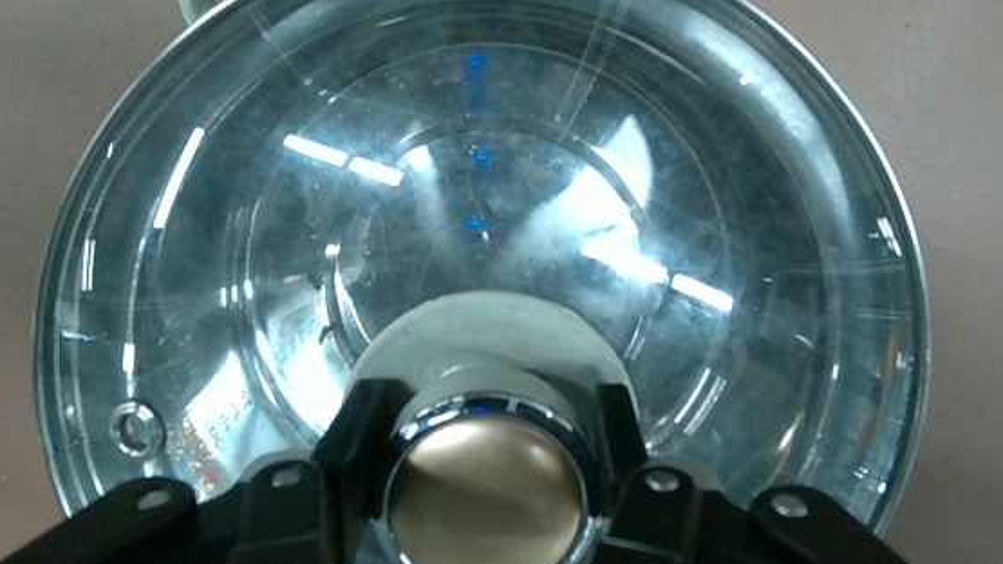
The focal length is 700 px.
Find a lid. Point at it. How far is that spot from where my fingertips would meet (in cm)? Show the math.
Where the fingertips would meet: at (491, 444), depth ≈ 16.4 cm
Lid: at (532, 109), depth ≈ 23.1 cm
Forward = object depth − fingertip depth = 23.1 − 16.4 = 6.7 cm
Right of the fingertips ≈ 0.9 cm
Down from the fingertips ≈ -8.5 cm
Straight-line distance = √(forward² + right² + down²) = √(6.7² + 0.9² + (-8.5)²) = 10.9 cm
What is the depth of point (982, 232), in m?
0.33
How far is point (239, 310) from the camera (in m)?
0.22
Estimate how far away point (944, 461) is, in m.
0.35
